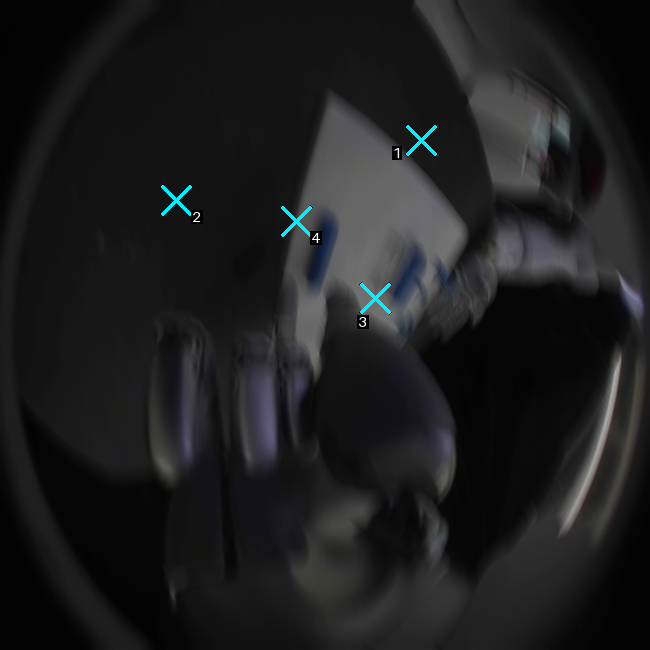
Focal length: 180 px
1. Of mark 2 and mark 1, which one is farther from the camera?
mark 1
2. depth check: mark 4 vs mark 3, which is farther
mark 3
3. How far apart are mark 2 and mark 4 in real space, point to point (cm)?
about 8.2cm
